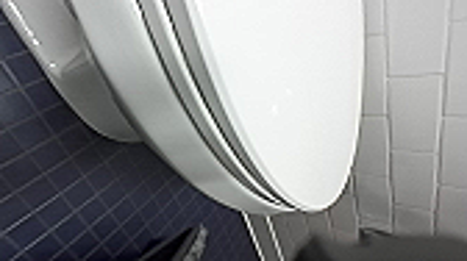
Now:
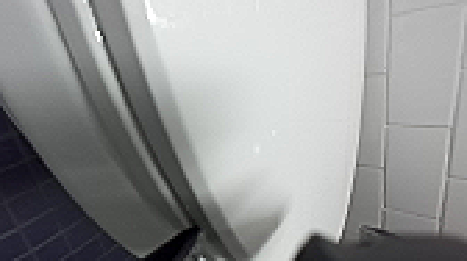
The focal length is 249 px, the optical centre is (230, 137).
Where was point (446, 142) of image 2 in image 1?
[439, 88]
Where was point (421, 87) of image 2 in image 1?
[415, 41]
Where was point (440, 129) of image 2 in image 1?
[434, 76]
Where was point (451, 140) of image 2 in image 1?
[444, 85]
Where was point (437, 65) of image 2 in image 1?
[429, 20]
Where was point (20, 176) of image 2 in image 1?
[91, 156]
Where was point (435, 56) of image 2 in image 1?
[426, 13]
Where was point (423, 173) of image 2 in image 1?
[422, 116]
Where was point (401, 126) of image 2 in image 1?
[400, 78]
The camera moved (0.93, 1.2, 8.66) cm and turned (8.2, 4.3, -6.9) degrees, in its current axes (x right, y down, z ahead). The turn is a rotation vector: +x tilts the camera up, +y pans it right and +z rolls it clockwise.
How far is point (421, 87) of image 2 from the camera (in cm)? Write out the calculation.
In image 1: (415, 41)
Lens distortion: small
Corrected for the turn = (415, 41) rotated by (-8.2, -4.3, 6.9) degrees = (389, 103)
Parallax in x = 389 - 421 = -32 px
Pixels from centre = 389 - 230 = 159 px
Depth = (focal length * move right - pixels from centre * move ahead) / parallax = (249 * 0.93 - 159 * 8.66) / (-32) = (231.57 - 1376.94) / (-32) = -1145.37 / (-32) = 35.8 cm
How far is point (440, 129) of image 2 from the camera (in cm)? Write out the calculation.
In image 1: (434, 76)
Lens distortion: small
Corrected for the turn = (434, 76) rotated by (-8.2, -4.3, 6.9) degrees = (405, 137)
Parallax in x = 405 - 440 = -35 px
Pixels from centre = 405 - 230 = 175 px
Depth = (focal length * move right - pixels from centre * move ahead) / parallax = (249 * 0.93 - 175 * 8.66) / (-35) = (231.57 - 1515.5) / (-35) = -1283.93 / (-35) = 36.7 cm
